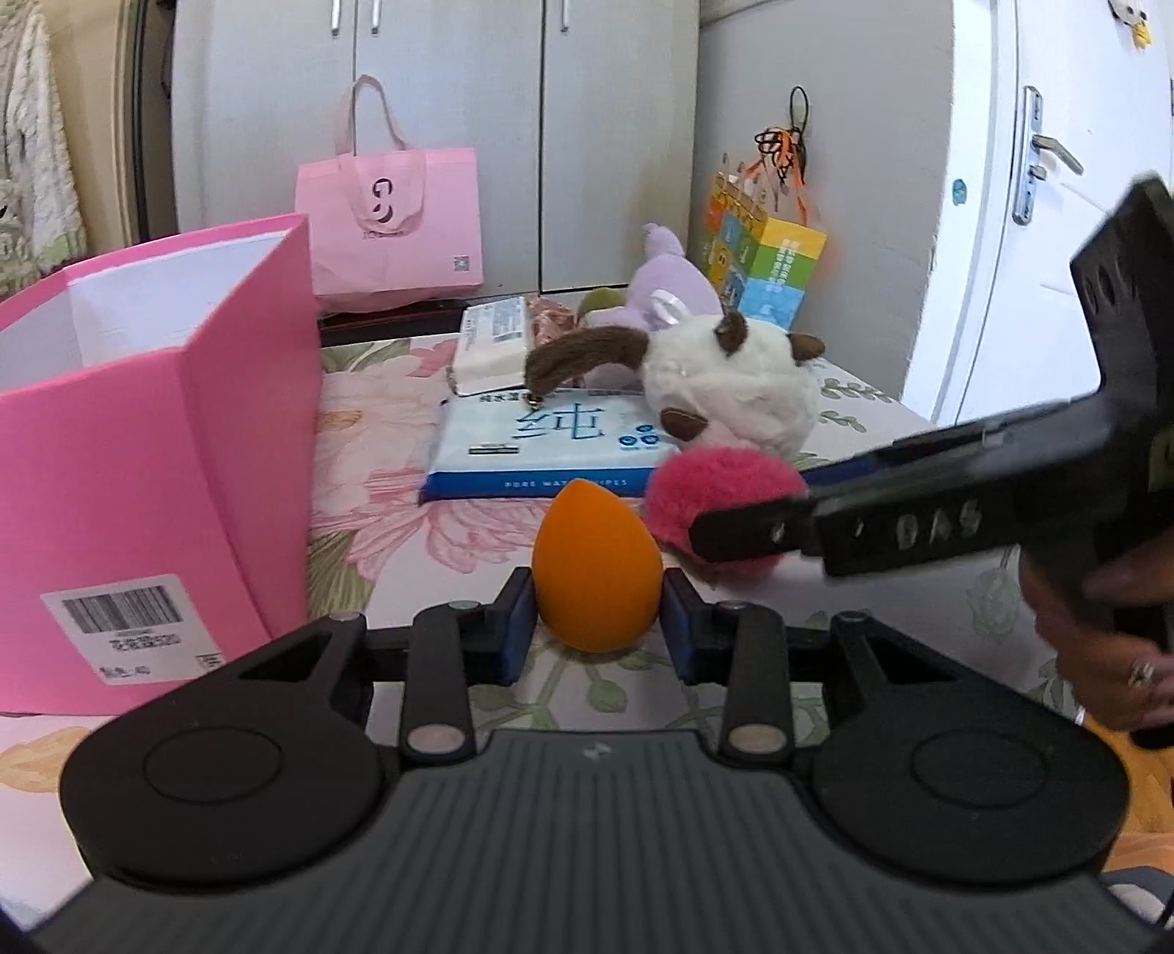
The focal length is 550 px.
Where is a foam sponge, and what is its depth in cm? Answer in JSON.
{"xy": [596, 561], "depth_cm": 13.8}
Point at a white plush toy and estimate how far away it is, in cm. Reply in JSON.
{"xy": [723, 379], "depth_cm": 22.4}
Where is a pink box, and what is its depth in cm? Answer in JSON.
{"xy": [161, 372], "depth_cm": 8.2}
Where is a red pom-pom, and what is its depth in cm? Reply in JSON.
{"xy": [695, 481], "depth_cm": 20.4}
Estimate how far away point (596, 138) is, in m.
0.96
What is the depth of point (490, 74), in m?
0.82
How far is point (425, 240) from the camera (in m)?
0.81
